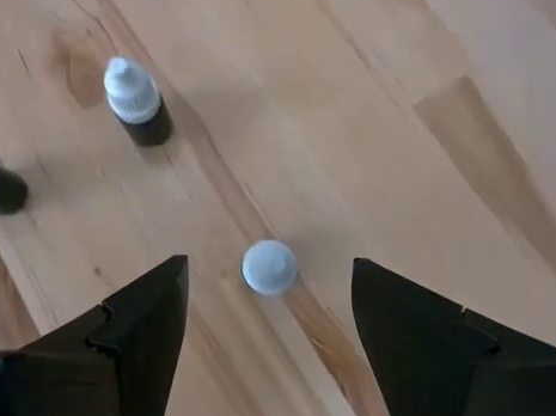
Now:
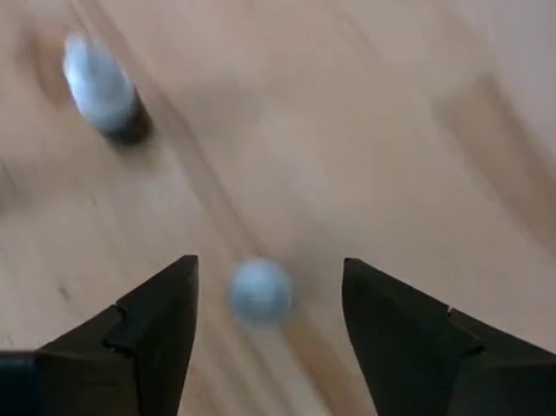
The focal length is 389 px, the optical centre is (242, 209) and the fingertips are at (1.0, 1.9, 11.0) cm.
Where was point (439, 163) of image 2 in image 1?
[424, 159]
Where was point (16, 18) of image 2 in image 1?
[47, 32]
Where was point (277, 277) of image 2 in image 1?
[284, 257]
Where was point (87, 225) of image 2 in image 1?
[117, 214]
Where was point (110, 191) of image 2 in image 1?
[137, 185]
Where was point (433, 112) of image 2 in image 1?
[418, 113]
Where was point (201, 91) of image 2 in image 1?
[213, 92]
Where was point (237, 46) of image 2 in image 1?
[243, 50]
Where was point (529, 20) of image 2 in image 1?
[501, 29]
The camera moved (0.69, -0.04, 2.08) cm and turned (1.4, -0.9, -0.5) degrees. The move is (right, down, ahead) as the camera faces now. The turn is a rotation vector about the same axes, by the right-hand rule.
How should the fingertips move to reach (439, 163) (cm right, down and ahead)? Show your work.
Match in image 1: (424, 159)
Lens distortion: small
Corrected for the turn = (424, 159) rotated by (-1.4, 0.9, 0.5) degrees = (431, 170)
Shift in x = 431 − 439 = -8 px, too small to triangulate
Depth ≈ 14.7 cm
Right of the camera = (x − centre x) × depth / focal length = (439 − 242) × 14.7 / 389 = 7.4 cm
Down from the camera = (y − centre y) × depth / focal length = (163 − 209) × 14.7 / 389 = -1.7 cm
Offset = (right, down, depth) − fingertips = (7.4, -1.7, 14.7) − (1.0, 1.9, 11.0) = (6.4, -3.6, 3.7) cm
Would the fingertips close on that exact spot? no
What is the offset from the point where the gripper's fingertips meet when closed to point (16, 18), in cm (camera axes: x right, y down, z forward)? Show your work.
Match in image 1: (47, 32)
Lens distortion: small
Corrected for the turn = (47, 32) rotated by (-1.4, 0.9, 0.5) degrees = (58, 43)
Shift in x = 58 − 16 = 42 px
Pixels from centre = 58 − 242 = -184 px
Depth = (focal length × move right − pixels from centre × move ahead) / shift = (389 × 0.69 − (-184) × 2.08) / 42 = (268.41 − (-382.72)) / 42 = 651.13 / 42 = 15.5 cm
Right of the camera ≈ -9.2 cm
Down from the camera ≈ -7.7 cm
Offset = (right, down, depth) − fingertips = (-9.2, -7.7, 15.5) − (1.0, 1.9, 11.0) = (-10.2, -9.6, 4.5) cm
Would the fingertips close on that exact spot? no
